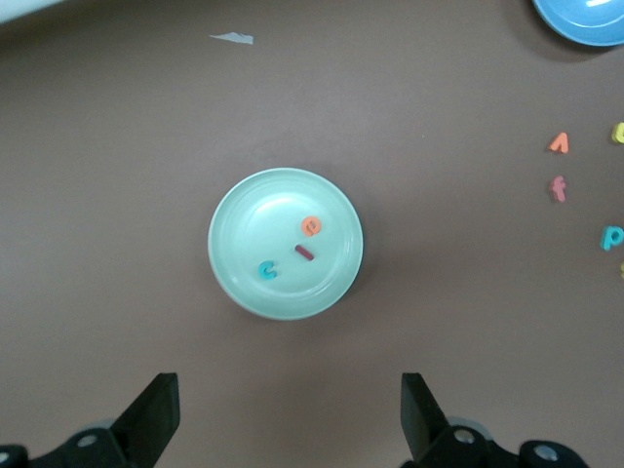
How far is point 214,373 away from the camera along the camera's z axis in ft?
1.760

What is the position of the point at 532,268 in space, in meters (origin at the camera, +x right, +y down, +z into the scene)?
(0.301, 0.042, 0.519)

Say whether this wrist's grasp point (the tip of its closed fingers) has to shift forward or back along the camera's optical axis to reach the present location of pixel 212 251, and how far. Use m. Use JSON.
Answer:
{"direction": "forward", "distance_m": 0.321}

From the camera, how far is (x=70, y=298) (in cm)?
51.7

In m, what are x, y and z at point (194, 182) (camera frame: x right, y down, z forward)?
(-0.158, -0.073, 0.495)

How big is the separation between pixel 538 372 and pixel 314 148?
1.486 ft

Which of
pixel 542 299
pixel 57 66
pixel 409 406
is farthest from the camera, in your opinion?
pixel 542 299

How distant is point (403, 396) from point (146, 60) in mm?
497

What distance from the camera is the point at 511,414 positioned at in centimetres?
55.2

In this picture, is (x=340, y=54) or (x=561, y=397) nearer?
(x=340, y=54)

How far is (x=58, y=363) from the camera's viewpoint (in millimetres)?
531

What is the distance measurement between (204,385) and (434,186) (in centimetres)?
42.4

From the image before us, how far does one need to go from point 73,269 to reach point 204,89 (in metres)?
0.301

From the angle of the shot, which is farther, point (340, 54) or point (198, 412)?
point (198, 412)

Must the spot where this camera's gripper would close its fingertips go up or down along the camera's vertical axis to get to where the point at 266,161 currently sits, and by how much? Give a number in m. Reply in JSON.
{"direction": "up", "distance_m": 0.163}

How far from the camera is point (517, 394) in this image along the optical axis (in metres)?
0.547

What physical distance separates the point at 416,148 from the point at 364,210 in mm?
105

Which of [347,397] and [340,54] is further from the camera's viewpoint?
[347,397]

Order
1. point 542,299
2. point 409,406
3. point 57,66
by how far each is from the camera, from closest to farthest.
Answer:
point 409,406, point 57,66, point 542,299

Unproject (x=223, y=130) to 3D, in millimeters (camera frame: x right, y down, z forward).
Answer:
(-117, -139, 485)

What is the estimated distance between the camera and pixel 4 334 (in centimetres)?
52.4

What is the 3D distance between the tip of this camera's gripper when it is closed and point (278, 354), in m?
0.385

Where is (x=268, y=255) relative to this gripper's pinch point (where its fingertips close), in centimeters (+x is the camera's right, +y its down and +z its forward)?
(-5.2, -3.9, 34.2)

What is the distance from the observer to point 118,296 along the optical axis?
1.697 feet

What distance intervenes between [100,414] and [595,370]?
2.365 ft

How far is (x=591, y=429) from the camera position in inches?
21.93

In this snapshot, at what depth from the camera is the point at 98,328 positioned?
0.524m
